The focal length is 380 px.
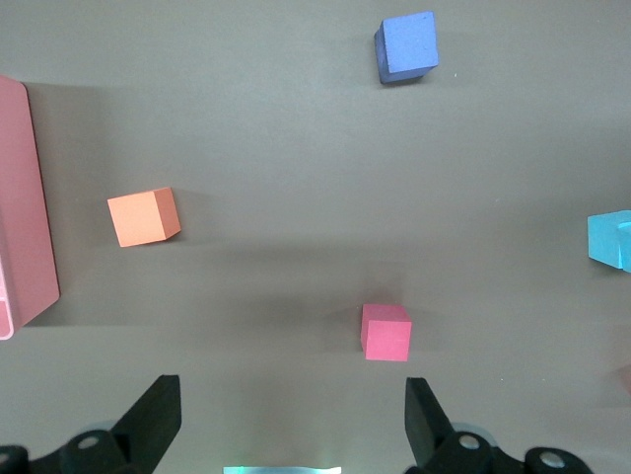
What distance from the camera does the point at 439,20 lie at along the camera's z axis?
48.1cm

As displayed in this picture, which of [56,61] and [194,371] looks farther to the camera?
[194,371]

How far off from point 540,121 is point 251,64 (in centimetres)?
39.2

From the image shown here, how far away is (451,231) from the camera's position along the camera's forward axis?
544mm

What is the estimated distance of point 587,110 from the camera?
50.9cm

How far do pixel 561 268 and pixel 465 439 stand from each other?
1.824 ft

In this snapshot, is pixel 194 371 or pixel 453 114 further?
pixel 194 371

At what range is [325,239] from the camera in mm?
542

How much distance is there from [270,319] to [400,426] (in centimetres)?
27.8

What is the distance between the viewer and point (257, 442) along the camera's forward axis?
0.616 metres

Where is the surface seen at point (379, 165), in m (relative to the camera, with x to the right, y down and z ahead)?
(0.082, -0.103, 0.520)

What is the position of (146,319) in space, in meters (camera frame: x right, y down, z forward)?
(-0.256, 0.116, 0.565)

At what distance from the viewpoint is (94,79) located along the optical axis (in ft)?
1.603

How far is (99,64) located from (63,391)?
0.486 m

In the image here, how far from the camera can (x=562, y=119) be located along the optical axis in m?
0.512

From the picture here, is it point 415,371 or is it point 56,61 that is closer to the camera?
point 56,61

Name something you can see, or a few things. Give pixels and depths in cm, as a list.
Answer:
- orange cube (144, 216): 46.9 cm
- red cube (385, 331): 51.1 cm

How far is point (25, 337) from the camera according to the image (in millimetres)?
568
